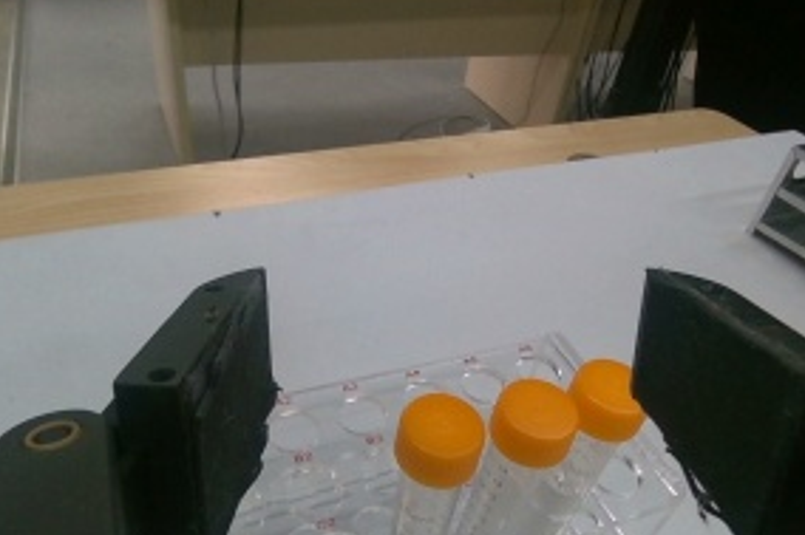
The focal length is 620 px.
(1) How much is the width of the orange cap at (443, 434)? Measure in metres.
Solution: 0.020 metres.
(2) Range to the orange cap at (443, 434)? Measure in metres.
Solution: 0.144 metres.
